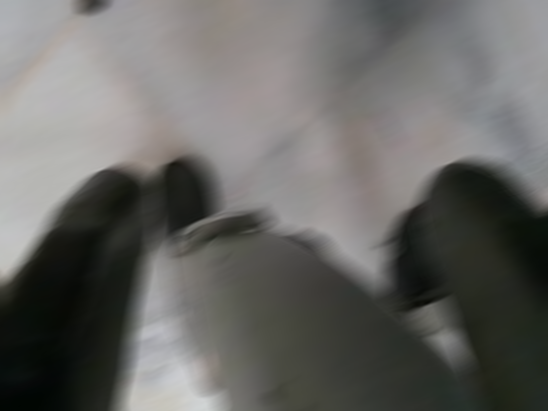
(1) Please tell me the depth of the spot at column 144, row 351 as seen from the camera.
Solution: 25.6 inches
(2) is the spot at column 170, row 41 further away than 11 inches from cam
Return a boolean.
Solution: true
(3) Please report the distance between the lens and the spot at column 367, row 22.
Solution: 25.2 inches
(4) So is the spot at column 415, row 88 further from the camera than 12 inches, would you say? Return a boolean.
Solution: true
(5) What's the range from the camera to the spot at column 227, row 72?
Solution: 24.2 inches
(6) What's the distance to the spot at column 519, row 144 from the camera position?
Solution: 27.8 inches
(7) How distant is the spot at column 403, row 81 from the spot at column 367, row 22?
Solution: 3.4 inches
